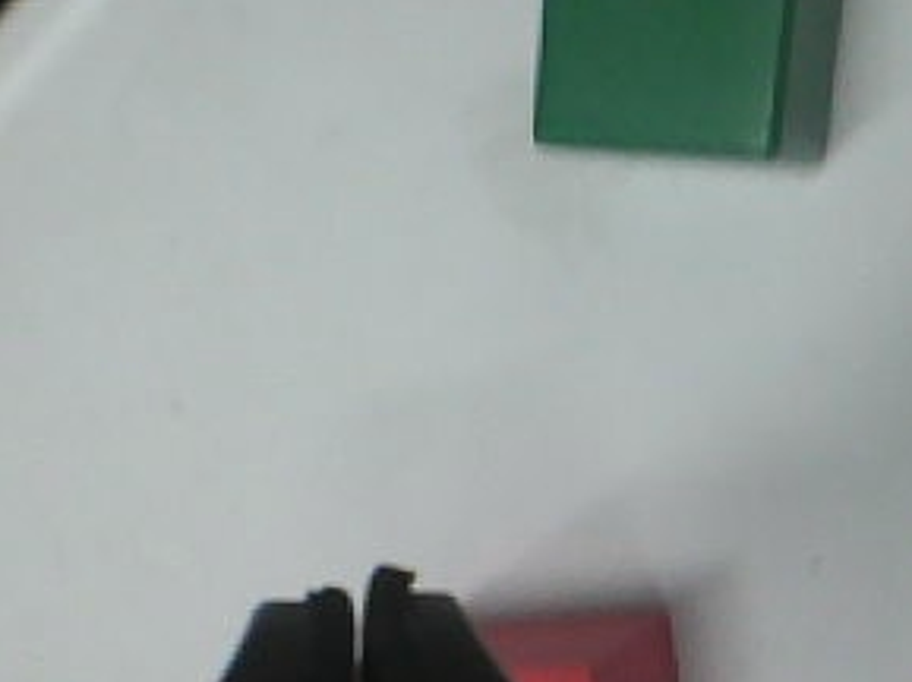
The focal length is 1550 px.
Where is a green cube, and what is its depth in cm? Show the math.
Pixel: (686, 1)
Opposite edges: (544, 10), (834, 29)
Size in the image = √((834 - 544)² + (29 - 10)²) = 291 px
True size ≈ 5.7 cm
Distance = focal length × true size / size in the image = 1550 × 5.7 / 291 = 30.4 cm
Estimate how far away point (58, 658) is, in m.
0.433
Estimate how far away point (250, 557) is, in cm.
40.1
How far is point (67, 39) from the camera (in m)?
0.415
